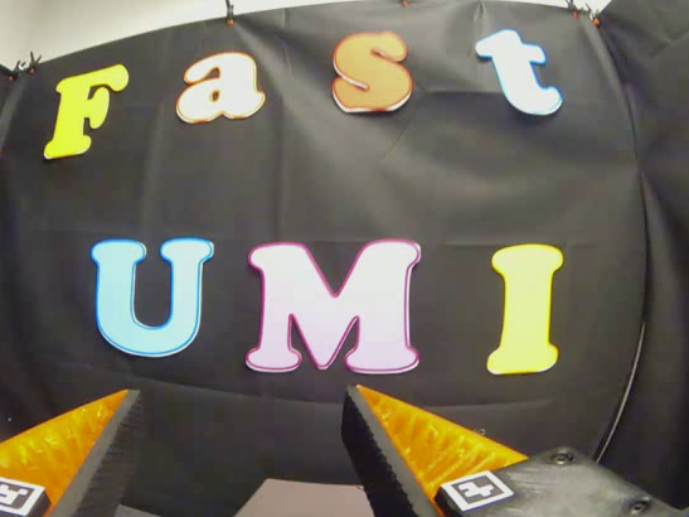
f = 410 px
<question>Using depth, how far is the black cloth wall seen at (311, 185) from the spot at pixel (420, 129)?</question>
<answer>around 25.7 centimeters</answer>
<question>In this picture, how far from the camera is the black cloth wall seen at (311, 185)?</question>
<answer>around 77.5 centimeters</answer>
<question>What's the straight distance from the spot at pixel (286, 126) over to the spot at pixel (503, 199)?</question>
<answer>around 46.4 centimeters</answer>
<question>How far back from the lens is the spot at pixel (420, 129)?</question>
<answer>around 78.3 centimeters</answer>
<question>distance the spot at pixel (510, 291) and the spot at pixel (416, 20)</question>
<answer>around 72.8 centimeters</answer>
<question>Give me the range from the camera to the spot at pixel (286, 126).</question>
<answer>around 80.3 centimeters</answer>
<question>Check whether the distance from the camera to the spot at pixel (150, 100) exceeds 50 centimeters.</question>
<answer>yes</answer>
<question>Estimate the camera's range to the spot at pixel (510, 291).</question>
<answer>around 70.9 centimeters</answer>
